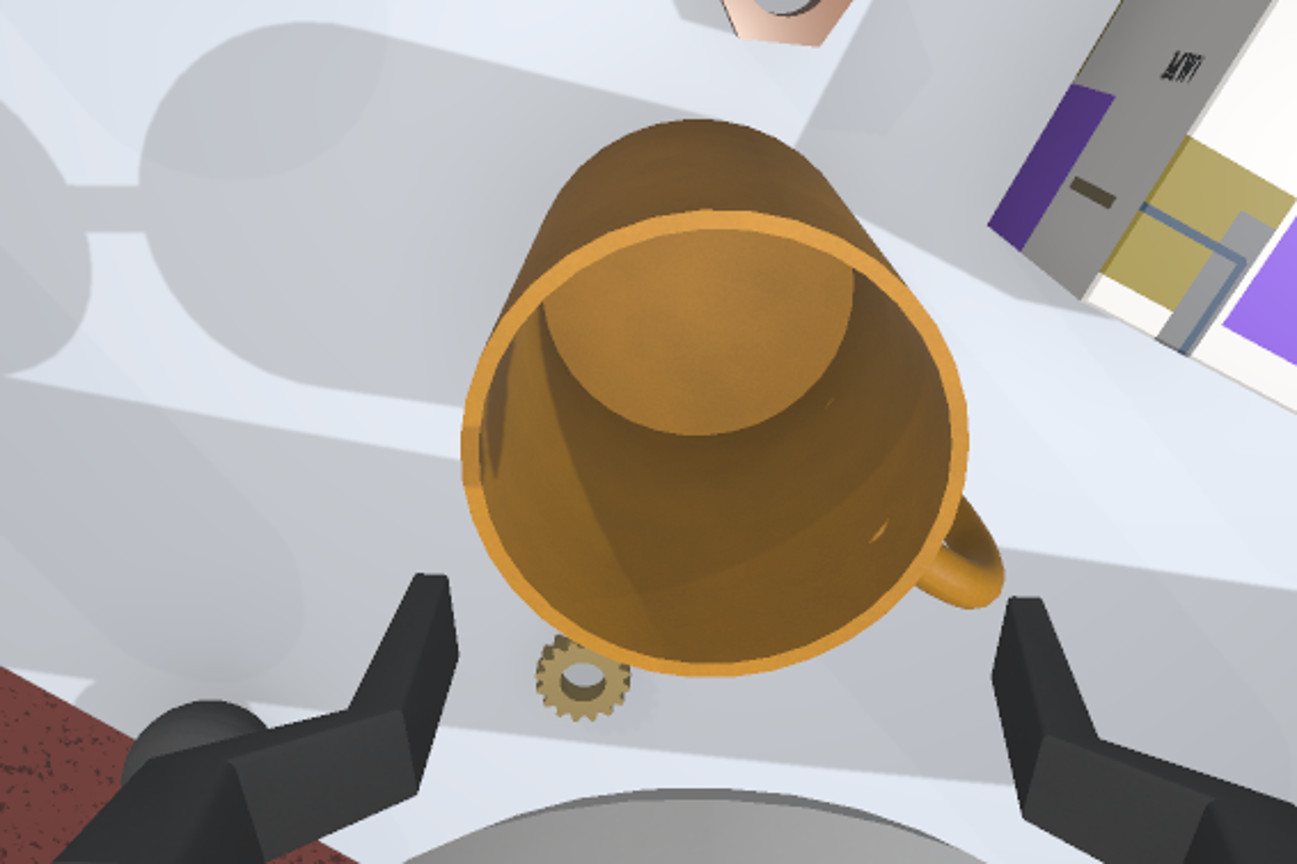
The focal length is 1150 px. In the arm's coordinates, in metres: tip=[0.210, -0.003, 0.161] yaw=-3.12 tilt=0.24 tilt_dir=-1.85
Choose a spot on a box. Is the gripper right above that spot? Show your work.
Box: at (1254, 189)
Where the gripper would land: (695, 303)
Offset right in the image ~ 0.106 m
Offset up in the image ~ 0.045 m
Image right, in the arm's axes = (cos(yaw), sin(yaw)) = (cos(-3.12), sin(-3.12)) = (-1.000, -0.022)
Image up, in the arm's axes = (-sin(yaw), cos(yaw)) = (0.022, -1.000)
Move = offset right * image right + offset up * image up = 0.106 * (-1.000, -0.022) + 0.045 * (0.022, -1.000) = (-0.105, -0.047) m
New position = tip + move = (0.210, -0.003) + (-0.105, -0.047) = (0.105, -0.050) m
Distance to move = sqrt((-0.105)**2 + (-0.047)**2) = 0.115 m
Lined up (within 0.02 m)? 0.115 >= 0.02, so no
